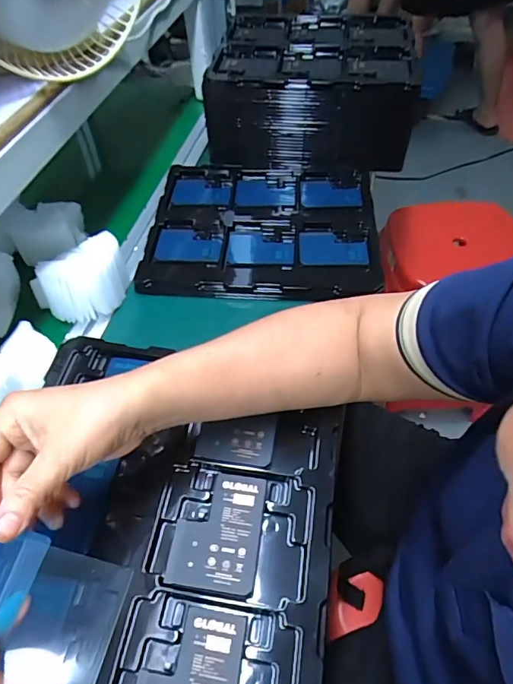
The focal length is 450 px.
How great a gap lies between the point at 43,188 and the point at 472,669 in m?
1.215

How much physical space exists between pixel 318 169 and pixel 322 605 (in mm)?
608

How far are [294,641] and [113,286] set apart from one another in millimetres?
421

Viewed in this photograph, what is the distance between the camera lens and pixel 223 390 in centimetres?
33.7

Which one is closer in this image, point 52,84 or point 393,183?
point 52,84

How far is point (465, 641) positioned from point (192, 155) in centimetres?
76.7

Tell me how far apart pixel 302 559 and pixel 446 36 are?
81.87 inches

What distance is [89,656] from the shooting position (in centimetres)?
29.8

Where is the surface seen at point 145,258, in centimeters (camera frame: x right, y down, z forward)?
(-15.1, -11.4, 60.9)

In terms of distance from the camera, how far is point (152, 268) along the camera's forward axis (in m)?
0.596

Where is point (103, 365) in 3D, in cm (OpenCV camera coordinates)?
(-15.2, 2.4, 43.9)

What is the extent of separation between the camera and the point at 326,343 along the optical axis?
1.209ft

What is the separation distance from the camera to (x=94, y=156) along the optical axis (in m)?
1.072

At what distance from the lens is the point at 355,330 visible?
381 mm

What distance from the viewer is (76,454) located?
271 millimetres

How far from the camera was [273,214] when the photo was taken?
67.8 centimetres

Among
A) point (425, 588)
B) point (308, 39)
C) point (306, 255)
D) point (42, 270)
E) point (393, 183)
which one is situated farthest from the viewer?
point (393, 183)

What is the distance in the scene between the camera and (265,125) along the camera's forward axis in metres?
0.702

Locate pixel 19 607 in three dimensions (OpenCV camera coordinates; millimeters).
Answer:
(-138, 154, 249)

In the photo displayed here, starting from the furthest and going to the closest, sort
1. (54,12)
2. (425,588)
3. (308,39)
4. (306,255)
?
(308,39), (306,255), (54,12), (425,588)

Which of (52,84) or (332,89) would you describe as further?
(332,89)

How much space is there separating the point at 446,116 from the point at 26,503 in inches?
86.56

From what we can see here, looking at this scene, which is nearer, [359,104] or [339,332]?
[339,332]
